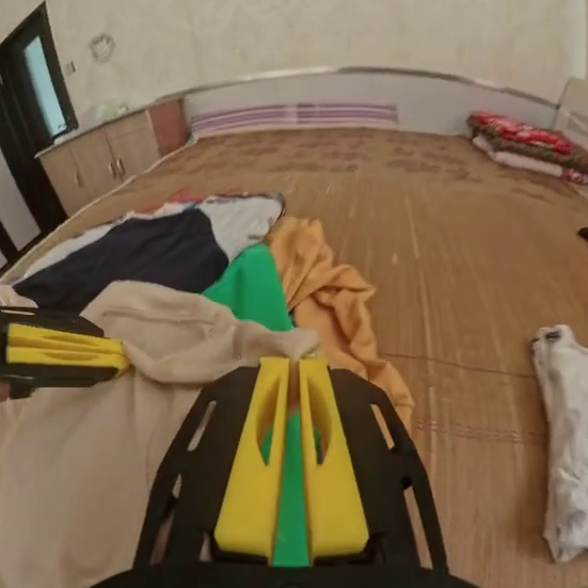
Estimate the distance from the camera to the spot at (84, 188).
Roughly 70.6 in.
From the camera, how far is the spot at (538, 353)?
Roughly 12.2 in from the viewpoint.
Where along the depth axis is the spot at (385, 233), counting from the camera?
22.8 in, roughly.
Which is the more faraway one, the spot at (409, 168) or the spot at (540, 247)?
The spot at (409, 168), by depth.
Would you say the spot at (360, 143) sits under 90 in away from the camera?
yes
Tell me the distance between the camera and the spot at (526, 210).
It's roughly 27.2 in from the lens.
